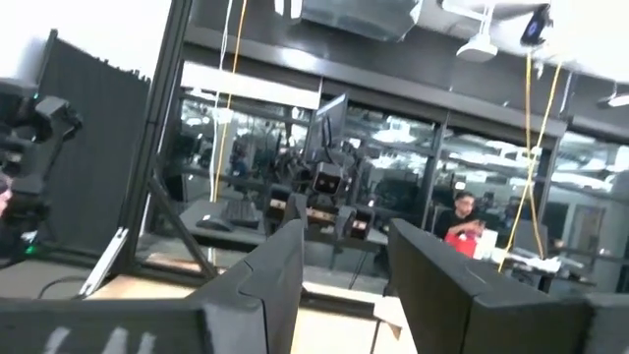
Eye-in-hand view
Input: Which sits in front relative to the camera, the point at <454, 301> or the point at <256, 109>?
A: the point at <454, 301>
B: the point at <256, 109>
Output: A
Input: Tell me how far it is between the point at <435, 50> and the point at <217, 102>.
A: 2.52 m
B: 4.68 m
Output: A
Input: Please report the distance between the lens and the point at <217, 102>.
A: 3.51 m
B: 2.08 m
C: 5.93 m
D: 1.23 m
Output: A
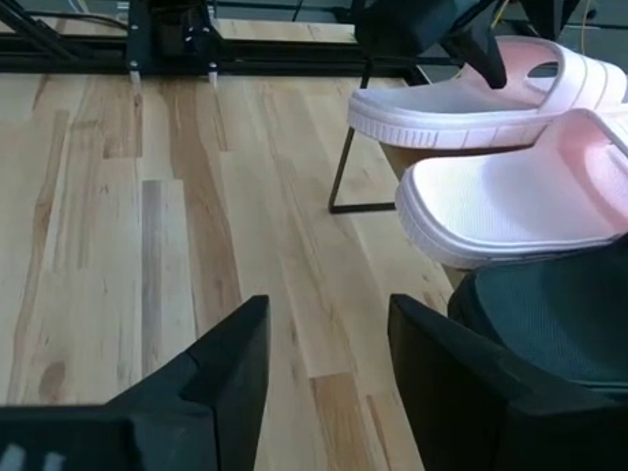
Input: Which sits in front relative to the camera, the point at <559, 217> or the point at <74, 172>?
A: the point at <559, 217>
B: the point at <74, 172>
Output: A
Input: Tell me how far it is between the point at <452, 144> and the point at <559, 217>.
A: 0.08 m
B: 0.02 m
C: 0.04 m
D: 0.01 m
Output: A
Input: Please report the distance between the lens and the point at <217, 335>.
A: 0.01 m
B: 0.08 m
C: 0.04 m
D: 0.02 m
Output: B
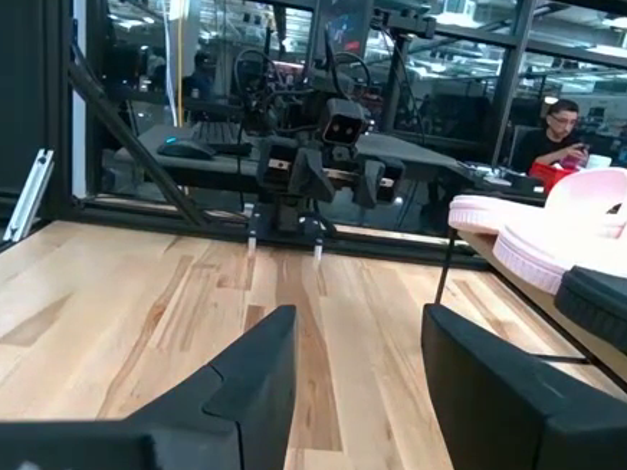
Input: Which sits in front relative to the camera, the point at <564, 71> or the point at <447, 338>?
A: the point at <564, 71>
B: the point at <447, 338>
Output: B
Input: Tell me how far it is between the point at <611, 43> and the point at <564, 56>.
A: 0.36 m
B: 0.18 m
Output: A
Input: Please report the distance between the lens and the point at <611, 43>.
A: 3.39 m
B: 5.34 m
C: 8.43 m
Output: A
